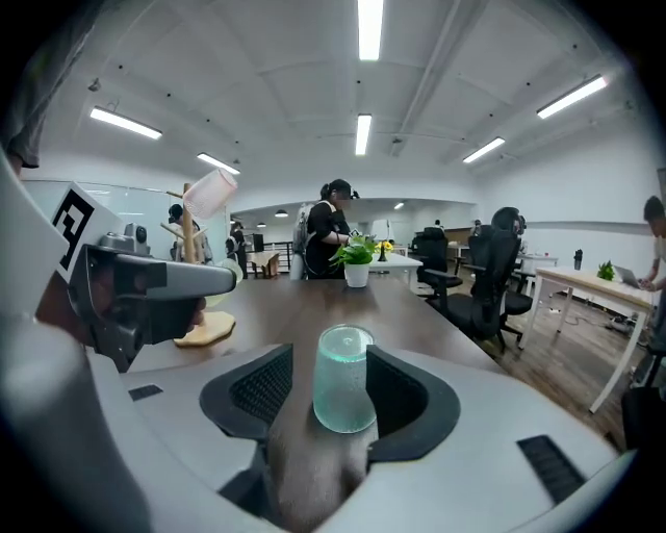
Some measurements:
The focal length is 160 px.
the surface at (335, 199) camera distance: 1.25 m
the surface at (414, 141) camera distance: 2.98 m
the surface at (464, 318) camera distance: 0.84 m
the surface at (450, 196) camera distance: 3.85 m
